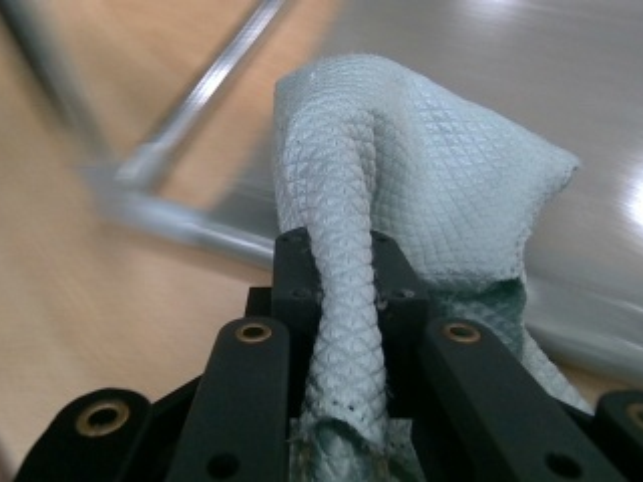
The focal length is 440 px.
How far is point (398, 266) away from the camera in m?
0.085

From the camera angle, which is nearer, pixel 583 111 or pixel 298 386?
pixel 298 386

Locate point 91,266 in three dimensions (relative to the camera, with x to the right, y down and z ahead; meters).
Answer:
(-0.068, 0.007, 0.125)

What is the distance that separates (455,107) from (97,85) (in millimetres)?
139

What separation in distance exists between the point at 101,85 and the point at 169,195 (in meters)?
0.068

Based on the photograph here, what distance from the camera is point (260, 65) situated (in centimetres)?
18.0

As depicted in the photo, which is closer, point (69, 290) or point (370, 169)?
point (370, 169)

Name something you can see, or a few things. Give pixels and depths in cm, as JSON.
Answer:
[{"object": "cloth", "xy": [414, 169], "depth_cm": 10.4}]

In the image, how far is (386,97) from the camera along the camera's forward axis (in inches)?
4.12

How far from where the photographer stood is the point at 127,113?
0.527 ft

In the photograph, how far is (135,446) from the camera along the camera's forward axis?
0.165 feet

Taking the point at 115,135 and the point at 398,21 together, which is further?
the point at 398,21

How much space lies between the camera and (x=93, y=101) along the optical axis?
16.4cm

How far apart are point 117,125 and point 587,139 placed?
169 mm

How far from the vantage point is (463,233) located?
101 mm

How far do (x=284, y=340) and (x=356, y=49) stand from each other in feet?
0.508

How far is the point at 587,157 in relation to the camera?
6.04 inches

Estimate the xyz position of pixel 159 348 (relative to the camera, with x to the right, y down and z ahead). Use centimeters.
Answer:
(-4.3, 2.8, 11.2)
